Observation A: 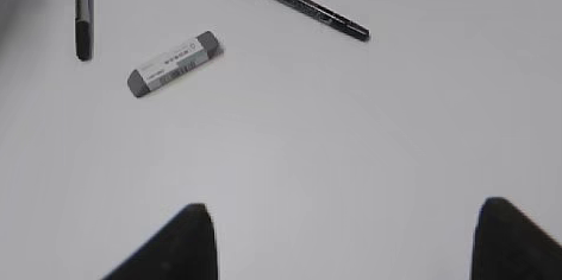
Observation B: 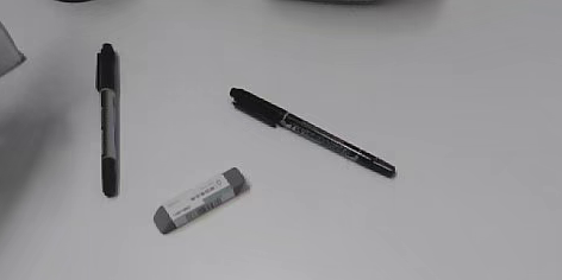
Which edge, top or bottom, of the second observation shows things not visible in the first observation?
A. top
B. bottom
A

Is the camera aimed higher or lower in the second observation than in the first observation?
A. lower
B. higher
B

